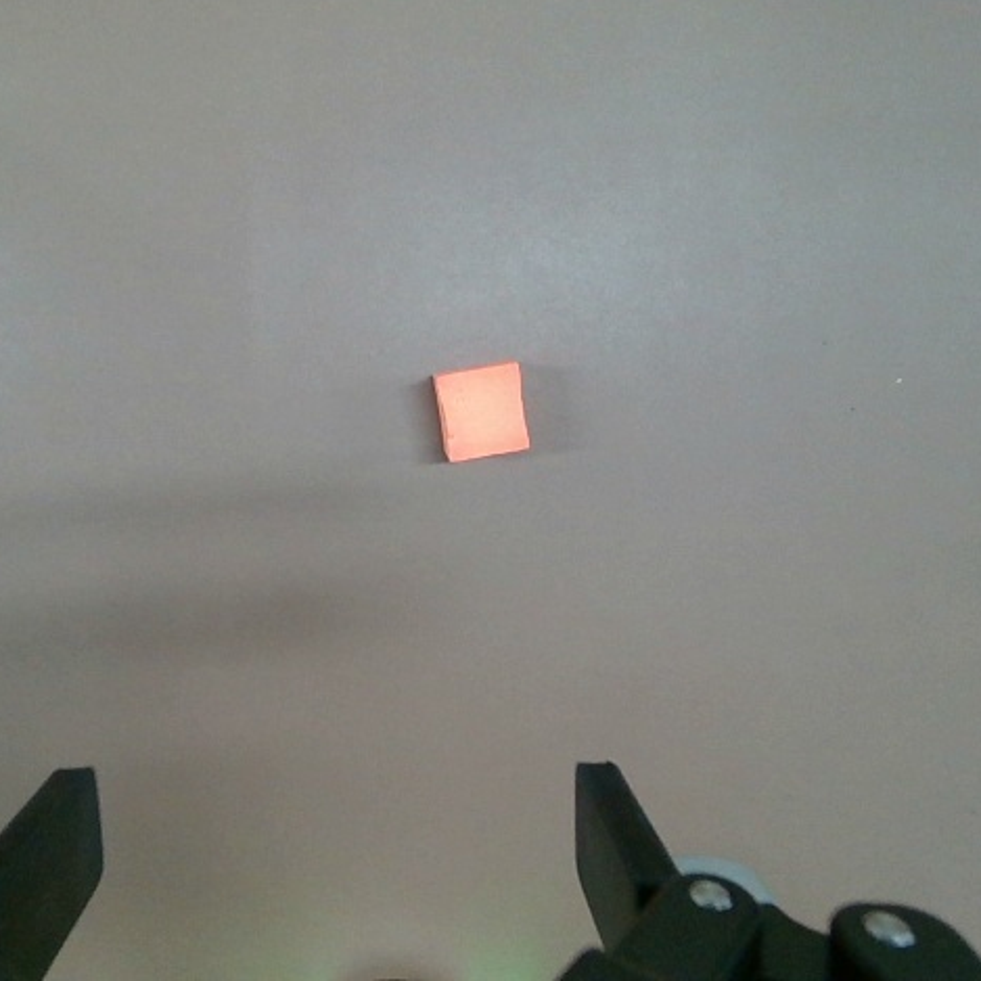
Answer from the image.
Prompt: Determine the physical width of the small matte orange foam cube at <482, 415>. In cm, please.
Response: 6.1

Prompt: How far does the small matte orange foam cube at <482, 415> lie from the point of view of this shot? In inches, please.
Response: 23.4

